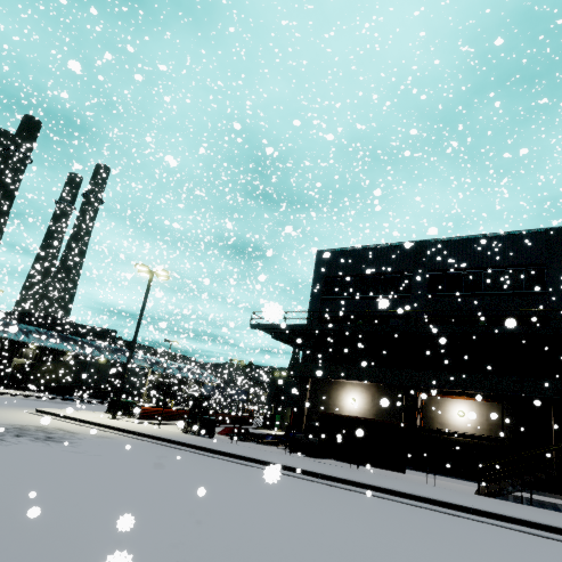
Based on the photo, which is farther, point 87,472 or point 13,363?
point 13,363

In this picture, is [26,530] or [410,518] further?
[410,518]

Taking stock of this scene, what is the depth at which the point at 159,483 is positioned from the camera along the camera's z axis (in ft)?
30.5

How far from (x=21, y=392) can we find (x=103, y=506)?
1581 inches

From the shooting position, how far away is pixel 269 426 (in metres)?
34.4

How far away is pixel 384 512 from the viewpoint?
907cm

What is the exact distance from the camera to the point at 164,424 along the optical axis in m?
25.2

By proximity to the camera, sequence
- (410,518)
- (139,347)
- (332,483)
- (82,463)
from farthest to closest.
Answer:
(139,347) → (332,483) → (82,463) → (410,518)

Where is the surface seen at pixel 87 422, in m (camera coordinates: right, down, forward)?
(-10.40, 7.84, 20.12)

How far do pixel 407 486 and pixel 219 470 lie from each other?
6.63m

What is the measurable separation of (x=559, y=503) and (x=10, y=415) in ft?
87.9

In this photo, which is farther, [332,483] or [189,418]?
[189,418]

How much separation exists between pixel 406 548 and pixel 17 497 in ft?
24.7

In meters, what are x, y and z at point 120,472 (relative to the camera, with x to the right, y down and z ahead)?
(-4.42, 5.40, 10.10)

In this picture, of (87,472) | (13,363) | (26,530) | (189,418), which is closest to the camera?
(26,530)

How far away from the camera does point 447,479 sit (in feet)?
53.0

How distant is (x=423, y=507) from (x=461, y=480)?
8.40 m

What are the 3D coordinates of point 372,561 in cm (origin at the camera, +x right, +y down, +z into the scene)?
(157, 482, 570)

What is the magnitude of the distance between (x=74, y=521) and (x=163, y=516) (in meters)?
1.49

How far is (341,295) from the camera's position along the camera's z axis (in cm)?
2792

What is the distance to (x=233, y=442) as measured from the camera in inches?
782

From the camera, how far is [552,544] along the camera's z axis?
786 cm

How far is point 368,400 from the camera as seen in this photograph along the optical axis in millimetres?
23599
